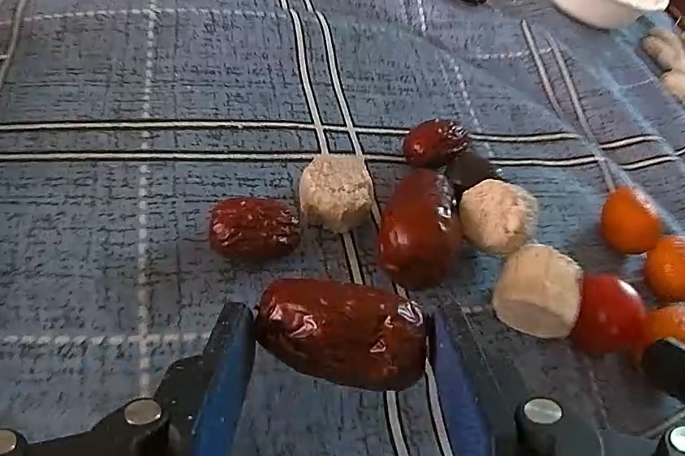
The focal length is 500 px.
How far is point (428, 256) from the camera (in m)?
0.154
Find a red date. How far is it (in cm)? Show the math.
Location: (338, 333)
Opposite edges: (256, 321), (426, 346)
Size in the image = √((426 − 256)² + (346 − 321)²) = 172 px
Real size ≈ 4.0 cm
Depth = focal length × real size / size in the image = 500 × 4.0 / 172 = 11.6 cm
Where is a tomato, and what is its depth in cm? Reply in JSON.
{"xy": [613, 314], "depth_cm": 16.1}
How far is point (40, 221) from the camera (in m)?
0.145
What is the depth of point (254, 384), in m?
0.134
